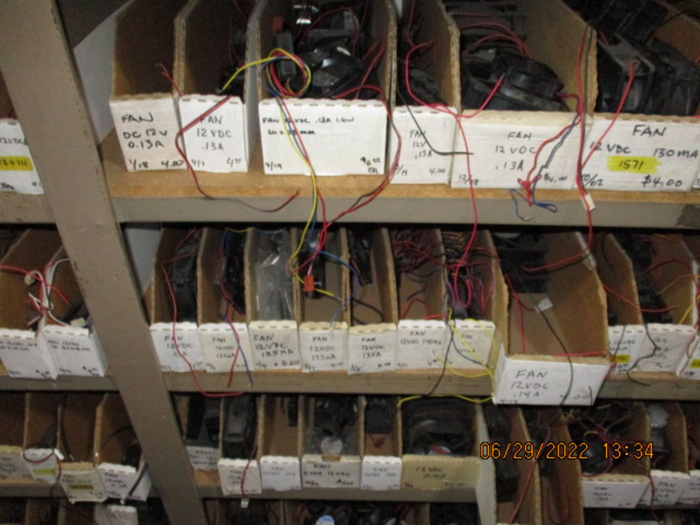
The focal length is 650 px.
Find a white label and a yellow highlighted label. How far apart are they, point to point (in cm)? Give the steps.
White label: pixel (325, 136), depth ≈ 75.1 cm
Yellow highlighted label: pixel (633, 164), depth ≈ 77.4 cm
Gap across the image ≈ 37.0 cm
Depth gap = 77.4 - 75.1 = 2.3 cm
Straight-line distance = √(gap across the image² + depth gap²) = √(37.0² + 2.3²) = 37.1 cm
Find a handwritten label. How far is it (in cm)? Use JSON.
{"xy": [516, 150], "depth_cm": 75.2}
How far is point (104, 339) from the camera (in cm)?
86.3
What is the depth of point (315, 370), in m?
0.940
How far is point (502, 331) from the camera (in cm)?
88.2
